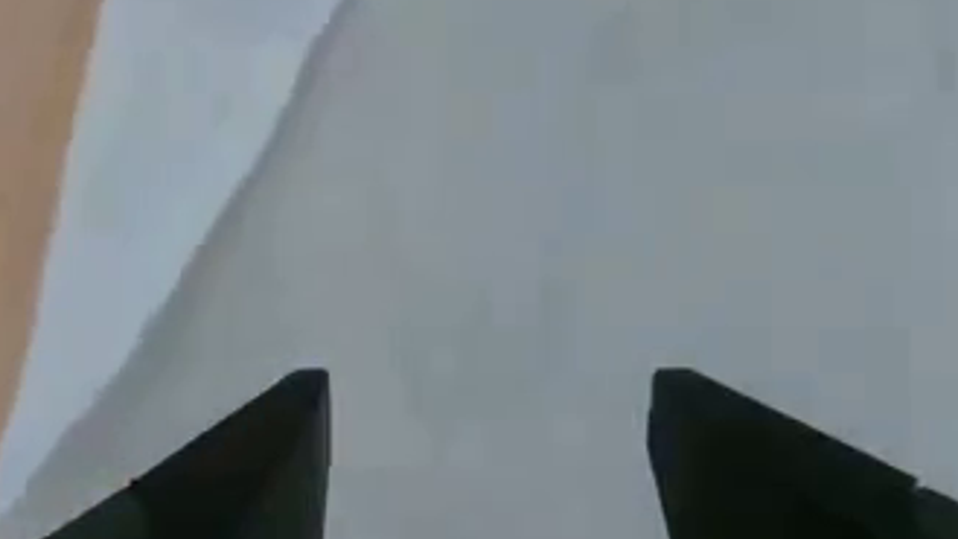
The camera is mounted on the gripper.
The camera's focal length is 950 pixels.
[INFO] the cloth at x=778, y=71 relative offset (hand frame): right: 73 millimetres, up: 22 millimetres, forward: 117 millimetres
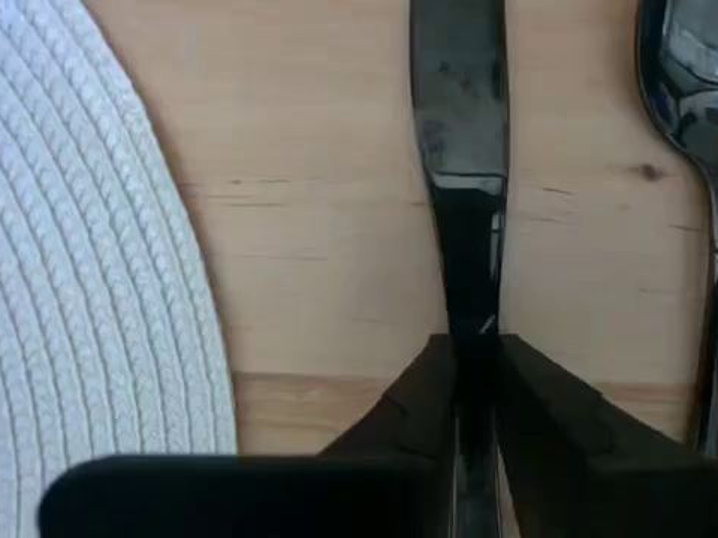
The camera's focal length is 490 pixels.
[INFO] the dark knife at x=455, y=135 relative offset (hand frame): left: 4 millimetres, up: 47 millimetres, forward: 9 millimetres
